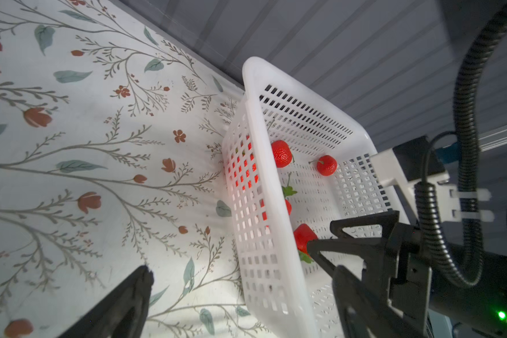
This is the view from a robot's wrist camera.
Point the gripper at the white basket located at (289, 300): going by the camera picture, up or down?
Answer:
down
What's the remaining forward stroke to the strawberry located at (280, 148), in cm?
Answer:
19.8 centimetres
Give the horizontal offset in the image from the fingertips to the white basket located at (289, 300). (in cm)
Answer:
right by 2.9 centimetres
